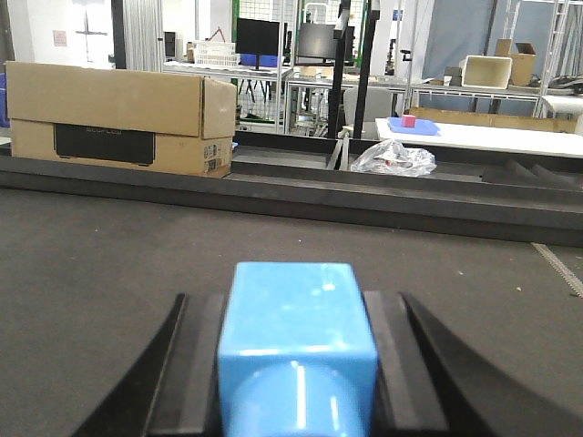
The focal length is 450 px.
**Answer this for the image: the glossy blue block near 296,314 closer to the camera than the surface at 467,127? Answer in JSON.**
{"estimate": true}

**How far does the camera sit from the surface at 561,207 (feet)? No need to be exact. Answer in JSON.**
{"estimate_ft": 4}

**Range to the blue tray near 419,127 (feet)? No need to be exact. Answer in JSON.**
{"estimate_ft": 7}

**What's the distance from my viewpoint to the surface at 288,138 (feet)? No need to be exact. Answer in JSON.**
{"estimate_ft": 6}

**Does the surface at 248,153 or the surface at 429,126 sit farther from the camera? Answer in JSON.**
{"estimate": "surface at 429,126"}

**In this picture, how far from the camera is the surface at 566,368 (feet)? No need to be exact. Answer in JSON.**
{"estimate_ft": 2}

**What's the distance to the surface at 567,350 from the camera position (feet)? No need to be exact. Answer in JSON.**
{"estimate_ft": 2}

